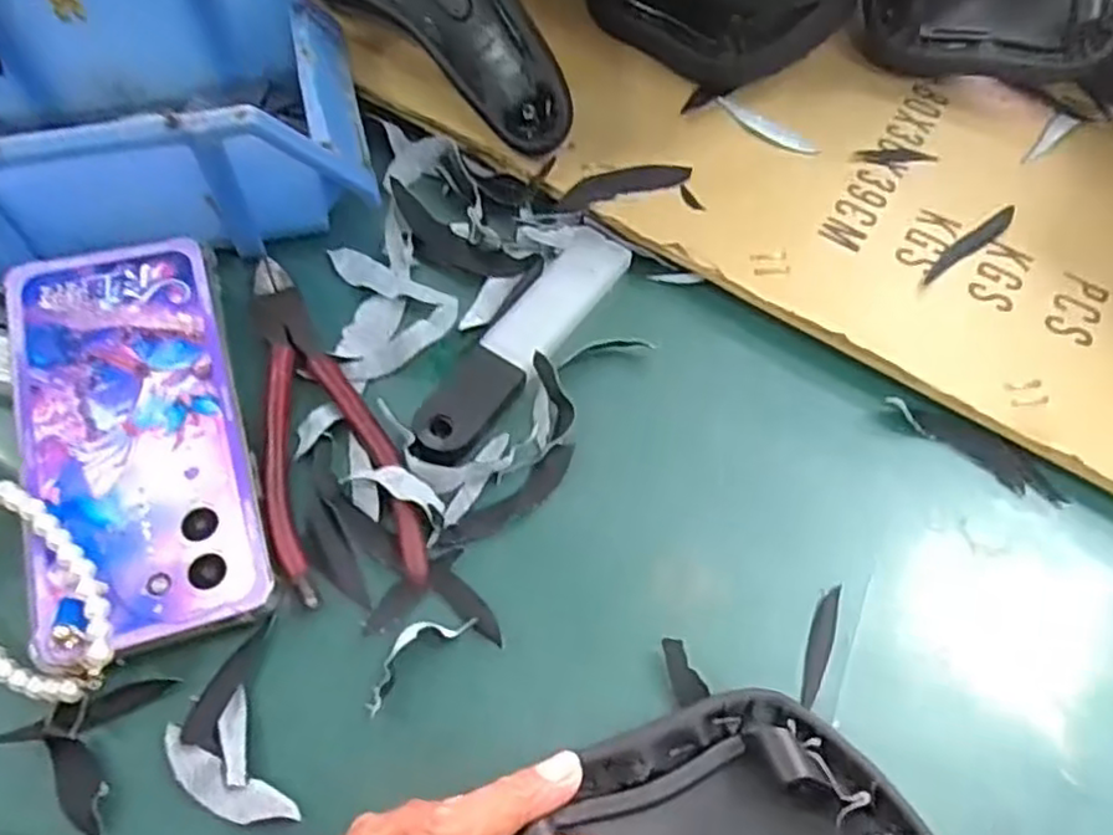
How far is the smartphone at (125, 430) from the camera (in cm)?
30.3
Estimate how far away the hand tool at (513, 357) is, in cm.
33.7
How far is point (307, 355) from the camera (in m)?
0.314
